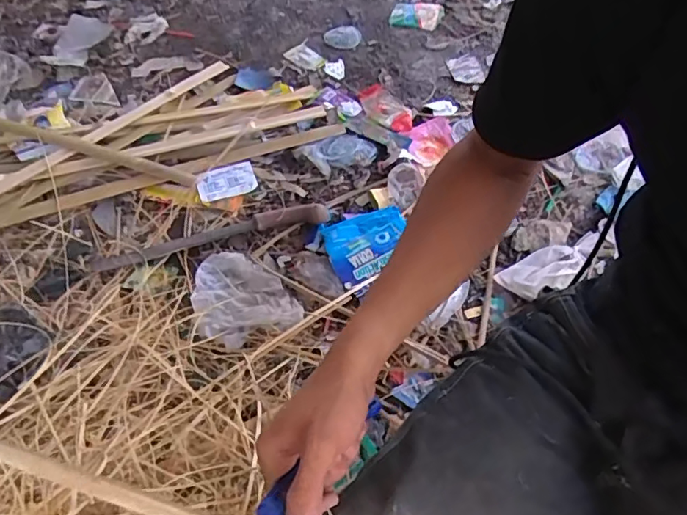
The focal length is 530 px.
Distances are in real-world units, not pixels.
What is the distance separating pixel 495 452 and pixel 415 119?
78.5cm

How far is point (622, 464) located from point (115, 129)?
1.03 metres

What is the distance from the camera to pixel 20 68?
114.6cm

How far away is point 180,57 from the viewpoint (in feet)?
3.93

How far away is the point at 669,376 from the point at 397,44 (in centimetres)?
102.9

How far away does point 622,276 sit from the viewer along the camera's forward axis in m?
0.47

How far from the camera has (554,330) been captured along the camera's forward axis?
476 millimetres

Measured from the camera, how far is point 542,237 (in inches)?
34.48

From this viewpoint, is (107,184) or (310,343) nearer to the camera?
(310,343)

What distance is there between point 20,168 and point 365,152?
2.161 feet

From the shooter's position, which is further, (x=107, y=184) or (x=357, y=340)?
(x=107, y=184)

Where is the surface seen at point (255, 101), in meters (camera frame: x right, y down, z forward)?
(-0.182, -0.324, 1.098)

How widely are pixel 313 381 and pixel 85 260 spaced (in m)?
0.63

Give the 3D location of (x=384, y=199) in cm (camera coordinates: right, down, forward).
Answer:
(7.3, -10.2, 93.6)

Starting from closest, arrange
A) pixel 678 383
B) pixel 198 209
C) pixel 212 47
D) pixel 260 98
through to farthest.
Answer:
1. pixel 678 383
2. pixel 198 209
3. pixel 260 98
4. pixel 212 47

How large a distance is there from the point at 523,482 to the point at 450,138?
29.87 inches

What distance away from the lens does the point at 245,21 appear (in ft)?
4.13

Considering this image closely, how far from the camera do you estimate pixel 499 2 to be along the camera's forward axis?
1304 millimetres

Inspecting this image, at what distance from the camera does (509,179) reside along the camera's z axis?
471mm

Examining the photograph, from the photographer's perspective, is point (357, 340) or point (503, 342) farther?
point (503, 342)

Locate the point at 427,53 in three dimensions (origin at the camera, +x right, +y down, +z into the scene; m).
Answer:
(0.192, -0.466, 1.208)

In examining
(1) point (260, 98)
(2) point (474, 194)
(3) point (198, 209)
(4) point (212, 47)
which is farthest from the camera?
(4) point (212, 47)

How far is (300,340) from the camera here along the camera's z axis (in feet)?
2.59
